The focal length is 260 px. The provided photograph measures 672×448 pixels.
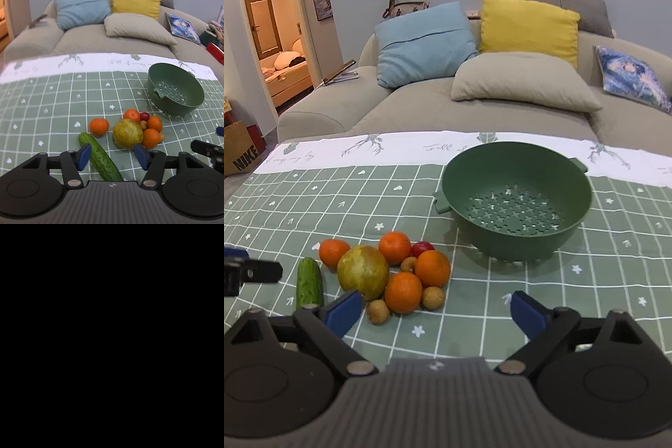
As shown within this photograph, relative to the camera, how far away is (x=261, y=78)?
1529mm

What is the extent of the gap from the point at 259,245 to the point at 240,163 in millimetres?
1661

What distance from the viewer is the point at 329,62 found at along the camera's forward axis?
2197 mm

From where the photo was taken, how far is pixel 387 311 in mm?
270

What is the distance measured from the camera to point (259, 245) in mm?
377

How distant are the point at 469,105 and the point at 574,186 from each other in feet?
1.54

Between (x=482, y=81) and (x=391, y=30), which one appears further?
(x=391, y=30)

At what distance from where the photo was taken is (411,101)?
76.5cm

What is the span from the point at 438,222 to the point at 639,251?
313 mm

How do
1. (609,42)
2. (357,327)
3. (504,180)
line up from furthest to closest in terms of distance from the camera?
(609,42) → (504,180) → (357,327)

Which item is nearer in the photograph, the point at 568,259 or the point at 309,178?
the point at 568,259

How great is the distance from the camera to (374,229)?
14.97 inches

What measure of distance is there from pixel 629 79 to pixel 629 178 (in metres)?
0.64

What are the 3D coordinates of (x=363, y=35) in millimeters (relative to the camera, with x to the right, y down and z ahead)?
(-480, -1121, 1160)

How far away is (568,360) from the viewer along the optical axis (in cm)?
5.6

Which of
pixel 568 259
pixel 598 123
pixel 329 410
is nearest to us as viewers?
pixel 329 410

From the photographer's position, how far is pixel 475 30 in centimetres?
92.5

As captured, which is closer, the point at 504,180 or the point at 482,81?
the point at 504,180

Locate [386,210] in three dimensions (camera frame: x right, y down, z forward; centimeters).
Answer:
(-9.8, -2.2, 40.8)

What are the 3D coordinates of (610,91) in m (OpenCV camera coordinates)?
(0.632, -0.515, 0.755)

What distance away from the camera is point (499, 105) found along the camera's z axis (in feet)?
2.21

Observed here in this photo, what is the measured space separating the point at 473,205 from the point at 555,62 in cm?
73.9

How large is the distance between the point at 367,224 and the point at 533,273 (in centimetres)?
25.4
